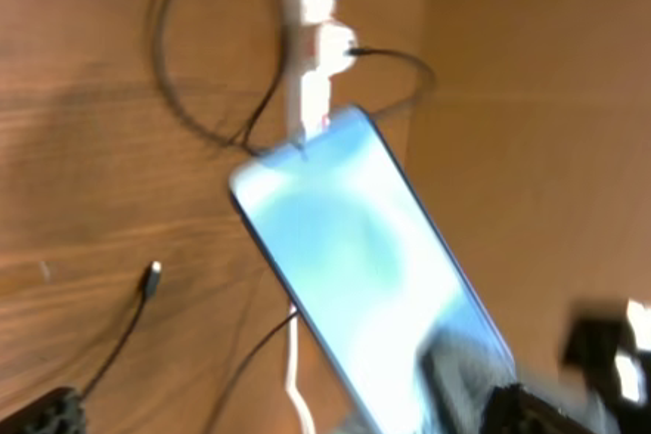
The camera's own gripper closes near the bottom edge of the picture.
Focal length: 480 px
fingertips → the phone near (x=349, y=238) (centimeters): 12.9
